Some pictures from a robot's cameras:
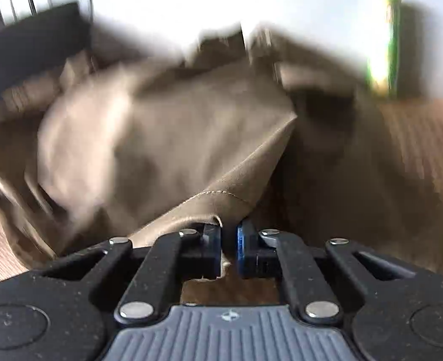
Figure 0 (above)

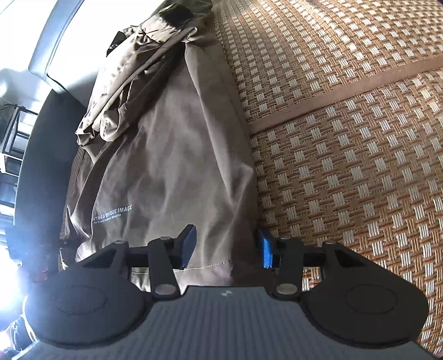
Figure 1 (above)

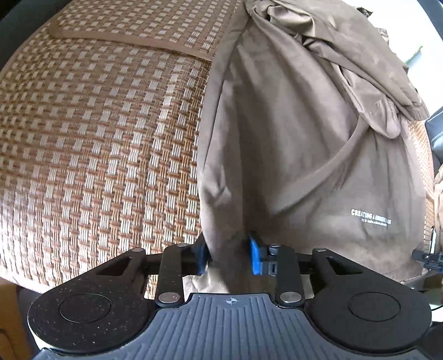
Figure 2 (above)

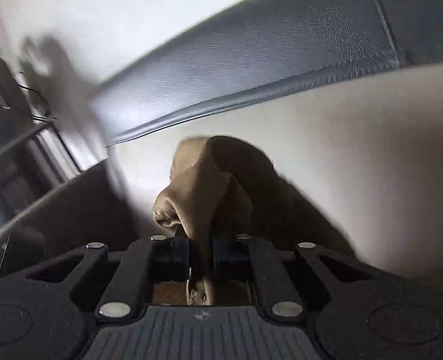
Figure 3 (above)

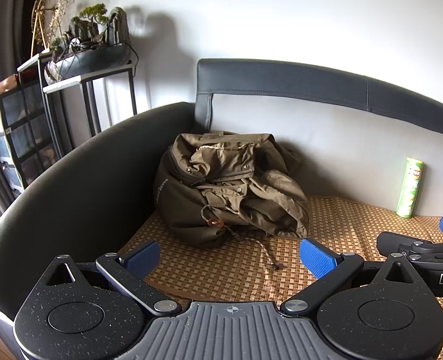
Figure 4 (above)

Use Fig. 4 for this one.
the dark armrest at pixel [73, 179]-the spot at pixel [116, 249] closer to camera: dark armrest at pixel [73, 179]
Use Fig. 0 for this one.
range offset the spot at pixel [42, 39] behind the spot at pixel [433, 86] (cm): 20.2
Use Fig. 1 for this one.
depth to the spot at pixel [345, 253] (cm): 8.0
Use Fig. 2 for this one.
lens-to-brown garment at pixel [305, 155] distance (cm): 16.1
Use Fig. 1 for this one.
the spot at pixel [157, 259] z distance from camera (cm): 7.9
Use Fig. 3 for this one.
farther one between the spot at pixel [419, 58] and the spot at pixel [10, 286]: spot at pixel [419, 58]
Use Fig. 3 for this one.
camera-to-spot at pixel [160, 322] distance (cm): 5.7
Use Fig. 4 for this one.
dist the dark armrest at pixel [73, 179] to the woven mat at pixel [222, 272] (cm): 37.3
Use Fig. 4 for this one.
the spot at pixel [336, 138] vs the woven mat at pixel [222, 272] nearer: woven mat at pixel [222, 272]
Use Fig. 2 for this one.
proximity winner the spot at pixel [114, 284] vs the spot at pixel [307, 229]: spot at pixel [114, 284]
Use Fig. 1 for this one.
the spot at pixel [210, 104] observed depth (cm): 19.3
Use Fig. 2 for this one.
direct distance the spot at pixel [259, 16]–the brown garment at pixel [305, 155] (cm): 17.7
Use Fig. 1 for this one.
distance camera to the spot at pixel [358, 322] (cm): 3.9
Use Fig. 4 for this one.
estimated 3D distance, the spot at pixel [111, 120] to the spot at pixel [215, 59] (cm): 60.2
